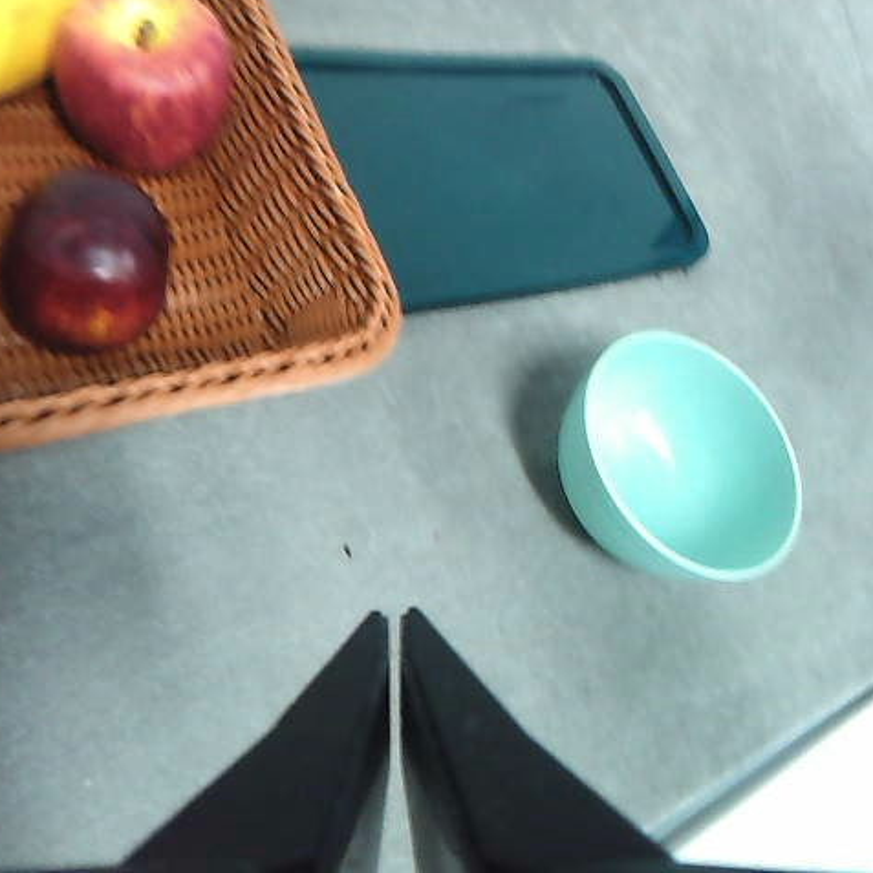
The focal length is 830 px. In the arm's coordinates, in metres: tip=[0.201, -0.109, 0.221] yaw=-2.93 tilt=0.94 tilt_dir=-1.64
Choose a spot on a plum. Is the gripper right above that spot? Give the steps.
Plum: pixel (83, 260)
Spot straight below the gripper: (190, 800)
Error right in the image ≈ -0.067 m
Error up in the image ≈ 0.156 m
Image right, in the arm's axes = (cos(yaw), sin(yaw)) = (cos(-2.93), sin(-2.93)) = (-0.978, -0.210)
Image up, in the arm's axes = (-sin(yaw), cos(yaw)) = (0.210, -0.978)
Move = error right × image right + error up × image up = -0.067 × (-0.978, -0.210) + 0.156 × (0.210, -0.978) = (0.098, -0.138) m
Target = tip + move = (0.201, -0.109) + (0.098, -0.138) = (0.299, -0.247) m
Distance to move = √(0.098² + (-0.138)²) = 0.169 m
Lined up (within 0.02 m)? 0.169 ≥ 0.02, so no
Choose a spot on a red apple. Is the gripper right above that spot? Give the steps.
Red apple: pixel (141, 77)
Spot straight below the gripper: (190, 800)
Error right in the image ≈ -0.060 m
Error up in the image ≈ 0.239 m
Image right, in the arm's axes = (cos(yaw), sin(yaw)) = (cos(-2.93), sin(-2.93)) = (-0.978, -0.210)
Image up, in the arm's axes = (-sin(yaw), cos(yaw)) = (0.210, -0.978)
Move = error right × image right + error up × image up = -0.060 × (-0.978, -0.210) + 0.239 × (0.210, -0.978) = (0.109, -0.221) m
Target = tip + move = (0.201, -0.109) + (0.109, -0.221) = (0.310, -0.330) m
Distance to move = √(0.109² + (-0.221)²) = 0.246 m
Lined up (within 0.02 m)? 0.246 ≥ 0.02, so no
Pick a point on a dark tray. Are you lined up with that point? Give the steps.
Dark tray: pixel (502, 169)
Spot straight below the gripper: (190, 800)
Error right in the image ≈ 0.134 m
Error up in the image ≈ 0.338 m
Image right, in the arm's axes = (cos(yaw), sin(yaw)) = (cos(-2.93), sin(-2.93)) = (-0.978, -0.210)
Image up, in the arm's axes = (-sin(yaw), cos(yaw)) = (0.210, -0.978)
Move = error right × image right + error up × image up = 0.134 × (-0.978, -0.210) + 0.338 × (0.210, -0.978) = (-0.060, -0.359) m
Target = tip + move = (0.201, -0.109) + (-0.060, -0.359) = (0.141, -0.468) m
Distance to move = √((-0.060)² + (-0.359)²) = 0.364 m
Lined up (within 0.02 m)? 0.364 ≥ 0.02, so no
